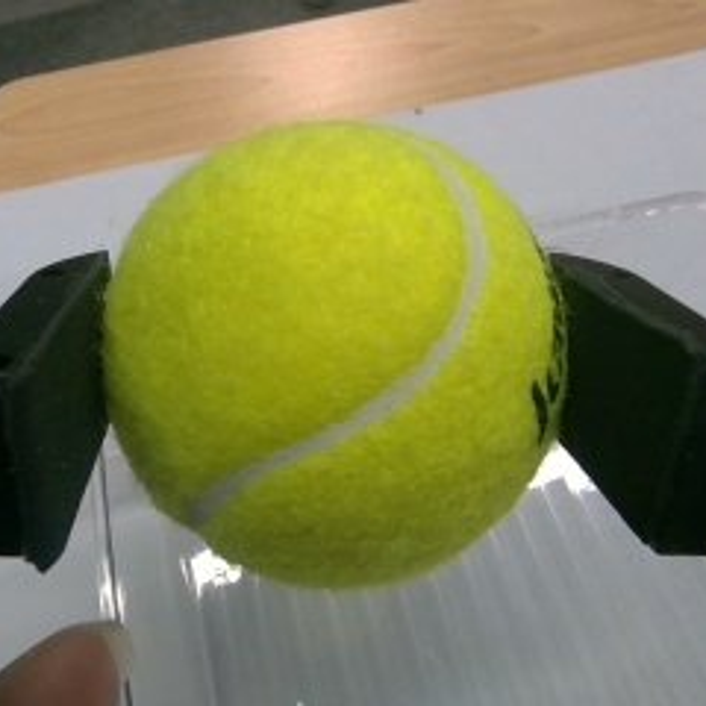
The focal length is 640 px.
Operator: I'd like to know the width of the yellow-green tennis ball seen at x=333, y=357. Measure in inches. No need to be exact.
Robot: Around 3 inches
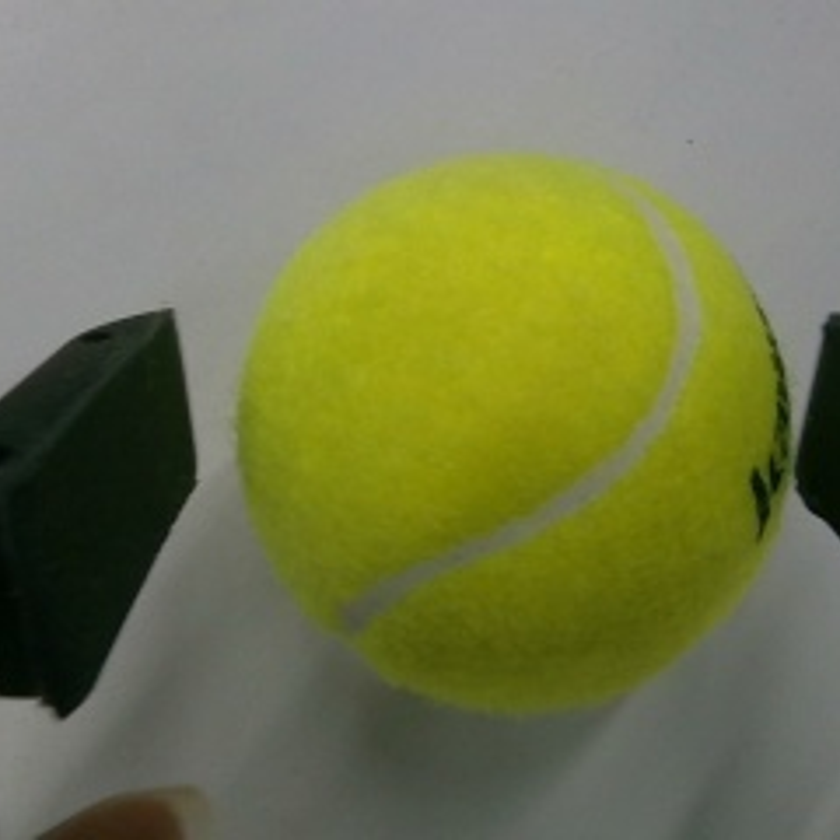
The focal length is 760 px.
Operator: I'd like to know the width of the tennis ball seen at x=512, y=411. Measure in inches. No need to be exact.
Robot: Around 2 inches
